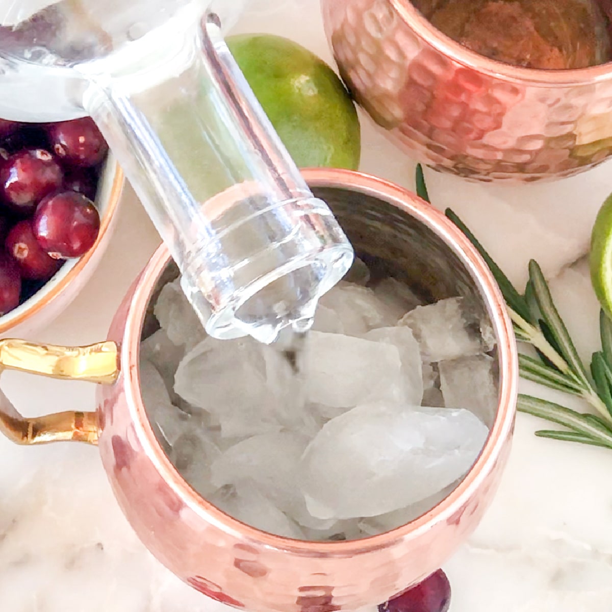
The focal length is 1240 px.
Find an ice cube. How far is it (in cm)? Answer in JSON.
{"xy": [387, 459], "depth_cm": 27.3}
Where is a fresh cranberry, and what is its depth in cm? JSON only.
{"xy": [66, 224], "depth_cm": 29.2}
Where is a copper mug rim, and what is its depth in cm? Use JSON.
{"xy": [496, 428], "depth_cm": 25.2}
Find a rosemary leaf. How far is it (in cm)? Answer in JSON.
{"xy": [555, 322], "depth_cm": 33.4}
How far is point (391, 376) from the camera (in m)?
0.285
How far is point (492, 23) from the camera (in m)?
0.337
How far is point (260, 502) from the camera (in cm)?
27.0
